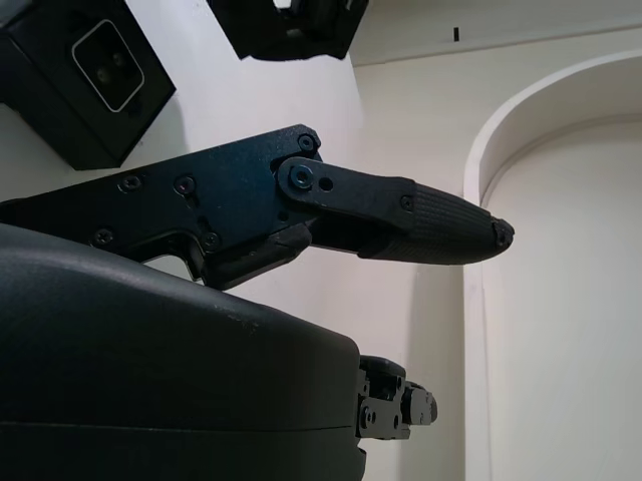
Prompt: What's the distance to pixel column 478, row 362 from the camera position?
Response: about 66.6 centimeters

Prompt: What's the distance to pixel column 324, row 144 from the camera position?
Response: about 71.2 centimeters

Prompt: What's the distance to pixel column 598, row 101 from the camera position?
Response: about 107.1 centimeters

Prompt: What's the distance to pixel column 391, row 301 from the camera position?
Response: about 99.1 centimeters

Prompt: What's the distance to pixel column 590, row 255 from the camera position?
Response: about 87.5 centimeters

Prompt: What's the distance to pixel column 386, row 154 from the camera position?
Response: about 125.3 centimeters

